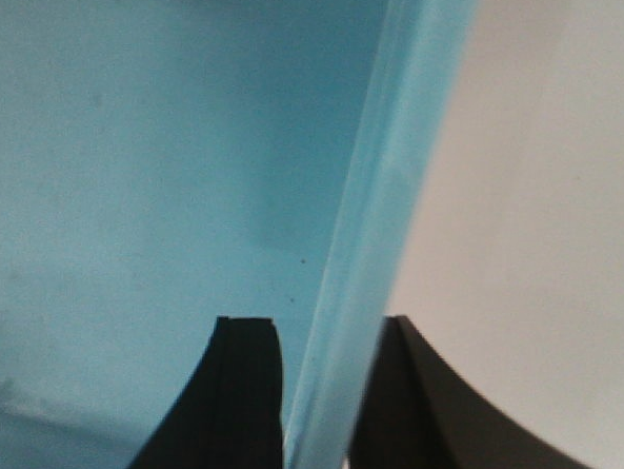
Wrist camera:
Judge whether point (393,104) lies more than 11 inches away from the camera.
Answer: no
depth of point (506,189)
Spell it out.
Answer: seven inches
Which would the camera see as farther away: point (184,453) or point (579,326)?
Answer: point (579,326)
